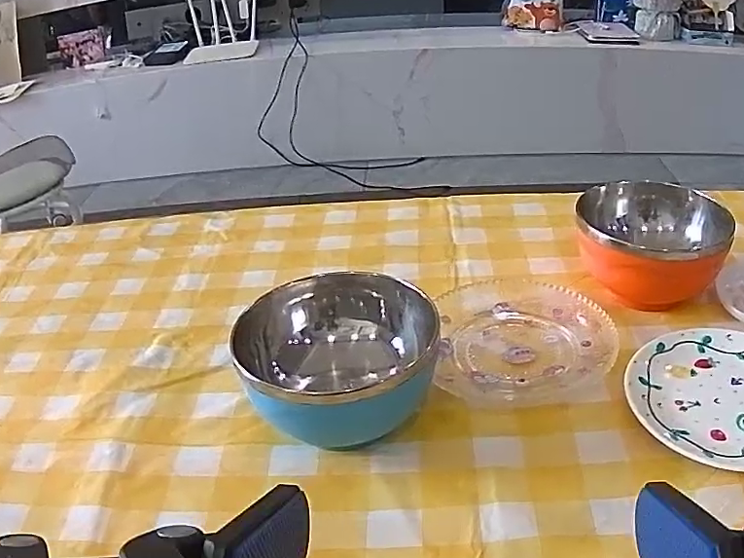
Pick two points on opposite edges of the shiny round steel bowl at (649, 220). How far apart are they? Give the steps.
True span ≈ 12.6 cm
Edge pixels: (577, 216), (734, 226)
Apparent span = √((734 - 577)² + (226 - 216)²) = 157 px
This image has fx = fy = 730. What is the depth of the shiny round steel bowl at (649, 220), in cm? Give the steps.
Depth = focal length × true span / apparent span = 730 × 12.6 / 157 = 58.6 cm
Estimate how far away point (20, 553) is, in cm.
8.1
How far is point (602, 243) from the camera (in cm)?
51.8
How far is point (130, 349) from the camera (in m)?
0.524
